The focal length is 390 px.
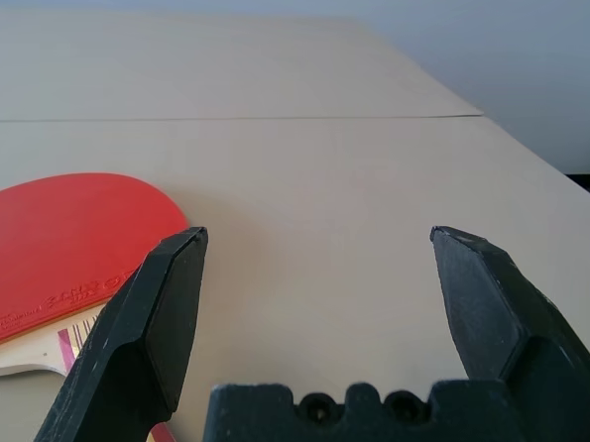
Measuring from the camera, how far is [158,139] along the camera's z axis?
0.38 m

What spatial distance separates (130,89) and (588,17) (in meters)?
1.11

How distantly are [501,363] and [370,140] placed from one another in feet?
1.10

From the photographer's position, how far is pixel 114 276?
0.689 feet

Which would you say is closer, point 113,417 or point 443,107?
point 113,417

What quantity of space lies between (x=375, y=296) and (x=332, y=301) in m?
0.03

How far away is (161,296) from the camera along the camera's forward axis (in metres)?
0.09

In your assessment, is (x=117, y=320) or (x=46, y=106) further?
(x=46, y=106)

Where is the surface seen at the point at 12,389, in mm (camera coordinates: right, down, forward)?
(-125, 75, 170)

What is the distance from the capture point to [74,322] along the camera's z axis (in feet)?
0.62

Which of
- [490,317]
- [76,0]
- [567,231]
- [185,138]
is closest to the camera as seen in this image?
[490,317]

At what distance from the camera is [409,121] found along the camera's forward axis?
44.4 centimetres

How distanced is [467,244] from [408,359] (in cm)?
10.7

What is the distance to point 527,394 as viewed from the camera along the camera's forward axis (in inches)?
3.12

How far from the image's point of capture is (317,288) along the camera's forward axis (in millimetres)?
227

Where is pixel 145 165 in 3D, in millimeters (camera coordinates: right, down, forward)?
(-131, -49, 338)

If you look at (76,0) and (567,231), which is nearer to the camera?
(567,231)

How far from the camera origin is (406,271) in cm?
24.2

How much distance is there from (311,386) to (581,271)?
193 millimetres

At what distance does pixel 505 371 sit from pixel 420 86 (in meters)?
0.54

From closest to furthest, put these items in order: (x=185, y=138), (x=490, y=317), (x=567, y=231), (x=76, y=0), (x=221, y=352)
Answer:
1. (x=490, y=317)
2. (x=221, y=352)
3. (x=567, y=231)
4. (x=185, y=138)
5. (x=76, y=0)

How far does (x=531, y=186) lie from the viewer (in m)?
0.34

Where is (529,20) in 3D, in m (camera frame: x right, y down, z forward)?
(0.576, -0.494, 0.958)
